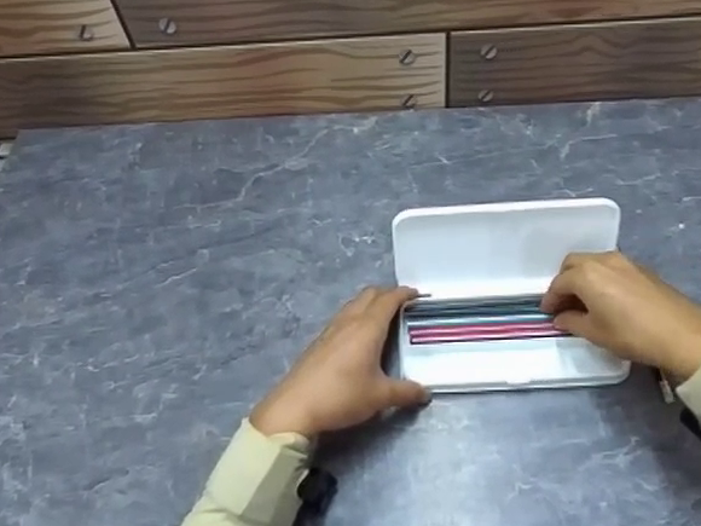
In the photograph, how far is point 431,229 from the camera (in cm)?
59.1

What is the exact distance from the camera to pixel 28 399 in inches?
25.03

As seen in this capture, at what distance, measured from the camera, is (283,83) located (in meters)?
0.773

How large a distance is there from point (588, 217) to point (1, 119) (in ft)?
2.342

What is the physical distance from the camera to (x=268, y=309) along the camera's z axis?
0.658 meters

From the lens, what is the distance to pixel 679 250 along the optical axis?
646 millimetres

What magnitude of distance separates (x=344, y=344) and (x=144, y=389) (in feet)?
0.720

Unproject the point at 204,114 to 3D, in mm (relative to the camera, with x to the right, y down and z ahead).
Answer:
(-180, -184, 813)

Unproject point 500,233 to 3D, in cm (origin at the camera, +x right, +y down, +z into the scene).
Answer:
(13.6, -2.7, 59.1)

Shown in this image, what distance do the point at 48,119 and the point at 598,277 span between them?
27.02 inches

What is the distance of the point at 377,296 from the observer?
58.5 centimetres

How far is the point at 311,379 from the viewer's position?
50.4 cm

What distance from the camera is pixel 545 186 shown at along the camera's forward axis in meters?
0.704

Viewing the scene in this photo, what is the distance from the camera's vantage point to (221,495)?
0.462 m

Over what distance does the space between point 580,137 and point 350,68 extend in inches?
10.99

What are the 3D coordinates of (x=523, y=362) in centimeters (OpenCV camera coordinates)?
(15.4, 8.8, 58.2)
